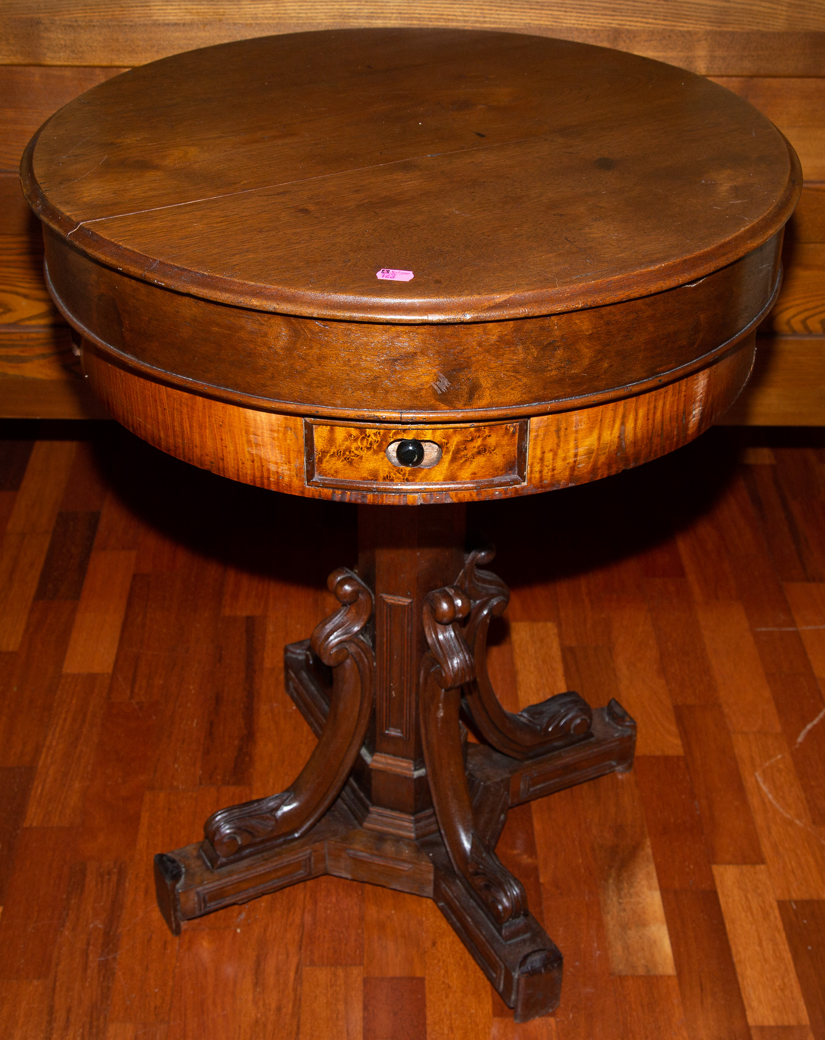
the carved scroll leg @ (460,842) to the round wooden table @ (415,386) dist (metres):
0.60
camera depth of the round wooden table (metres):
1.42
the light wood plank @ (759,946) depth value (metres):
1.84
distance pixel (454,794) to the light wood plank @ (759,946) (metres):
0.34
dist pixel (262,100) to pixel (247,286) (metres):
0.35
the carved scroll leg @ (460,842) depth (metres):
1.84
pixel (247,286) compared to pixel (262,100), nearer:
pixel (247,286)
